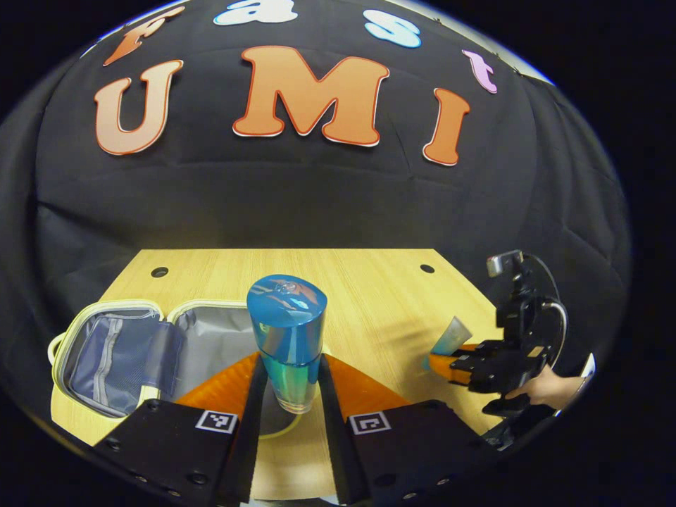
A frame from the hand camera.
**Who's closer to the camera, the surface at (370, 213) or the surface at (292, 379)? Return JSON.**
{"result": "surface at (292, 379)"}

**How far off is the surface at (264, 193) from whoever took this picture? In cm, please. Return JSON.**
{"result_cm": 56.8}

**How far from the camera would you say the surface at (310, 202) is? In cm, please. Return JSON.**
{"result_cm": 62.4}

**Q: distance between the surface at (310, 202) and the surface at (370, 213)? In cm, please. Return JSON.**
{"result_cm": 19.0}

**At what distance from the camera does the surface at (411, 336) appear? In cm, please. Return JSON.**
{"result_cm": 47.4}

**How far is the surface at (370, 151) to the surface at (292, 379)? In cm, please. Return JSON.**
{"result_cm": 59.8}

